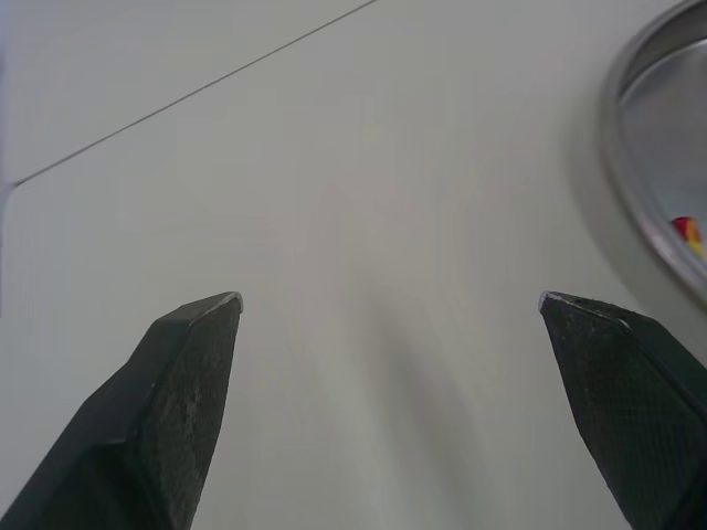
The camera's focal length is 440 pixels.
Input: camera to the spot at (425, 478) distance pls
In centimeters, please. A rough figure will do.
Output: 15 cm
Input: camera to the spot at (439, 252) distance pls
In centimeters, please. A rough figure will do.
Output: 19 cm
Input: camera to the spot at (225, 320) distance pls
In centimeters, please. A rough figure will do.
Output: 9 cm
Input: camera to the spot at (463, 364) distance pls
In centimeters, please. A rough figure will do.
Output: 16 cm
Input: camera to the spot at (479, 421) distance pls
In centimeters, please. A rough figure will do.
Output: 15 cm
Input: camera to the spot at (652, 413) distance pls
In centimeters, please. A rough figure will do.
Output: 6 cm
